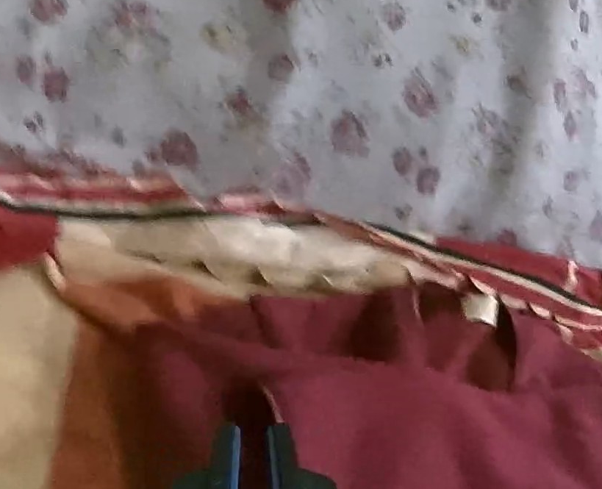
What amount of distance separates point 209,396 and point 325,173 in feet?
0.595

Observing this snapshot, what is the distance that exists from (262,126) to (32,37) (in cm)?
16.7

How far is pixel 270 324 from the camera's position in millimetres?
227

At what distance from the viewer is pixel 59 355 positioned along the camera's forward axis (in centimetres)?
19.7

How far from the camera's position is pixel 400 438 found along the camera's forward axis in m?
0.169

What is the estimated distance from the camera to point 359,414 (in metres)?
0.172

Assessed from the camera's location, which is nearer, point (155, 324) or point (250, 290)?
point (155, 324)

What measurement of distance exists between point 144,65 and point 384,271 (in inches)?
8.05

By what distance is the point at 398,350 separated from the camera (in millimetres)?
228

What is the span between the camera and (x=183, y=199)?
0.886 ft

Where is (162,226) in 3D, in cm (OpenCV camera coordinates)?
(-8.3, -1.2, 26.6)

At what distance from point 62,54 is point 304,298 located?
223mm

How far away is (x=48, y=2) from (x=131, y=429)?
27.3cm

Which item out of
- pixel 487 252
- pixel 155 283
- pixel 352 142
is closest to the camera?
pixel 155 283

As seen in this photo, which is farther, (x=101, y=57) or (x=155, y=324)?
(x=101, y=57)

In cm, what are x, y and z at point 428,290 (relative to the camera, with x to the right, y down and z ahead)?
(8.3, 2.7, 28.4)

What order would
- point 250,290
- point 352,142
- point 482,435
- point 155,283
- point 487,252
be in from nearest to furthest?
point 482,435, point 155,283, point 250,290, point 352,142, point 487,252

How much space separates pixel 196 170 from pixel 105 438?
178 mm

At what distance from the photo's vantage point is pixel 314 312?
0.253 metres

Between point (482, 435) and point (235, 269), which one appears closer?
point (482, 435)

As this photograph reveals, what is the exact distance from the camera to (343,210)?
0.316 m

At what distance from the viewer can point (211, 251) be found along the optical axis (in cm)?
26.8

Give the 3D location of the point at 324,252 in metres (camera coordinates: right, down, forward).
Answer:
(0.015, 0.005, 0.289)
